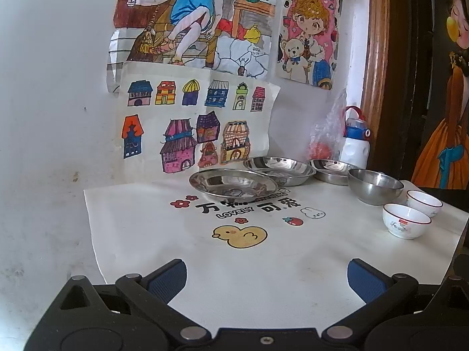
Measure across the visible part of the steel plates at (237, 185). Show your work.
True size ≈ 15.9 cm
Endpoints: (189, 181), (277, 189)
Apparent size = √((277 - 189)² + (189 - 181)²) = 88 px
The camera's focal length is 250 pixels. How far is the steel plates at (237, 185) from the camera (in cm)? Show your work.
Depth = focal length · true size / apparent size = 250 · 15.9 / 88 = 45.2 cm
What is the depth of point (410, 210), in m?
0.394
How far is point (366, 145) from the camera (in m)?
0.696
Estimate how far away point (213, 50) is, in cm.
45.1
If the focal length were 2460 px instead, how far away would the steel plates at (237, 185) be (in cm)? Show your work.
Depth = focal length · true size / apparent size = 2460 · 15.9 / 88 = 444.5 cm
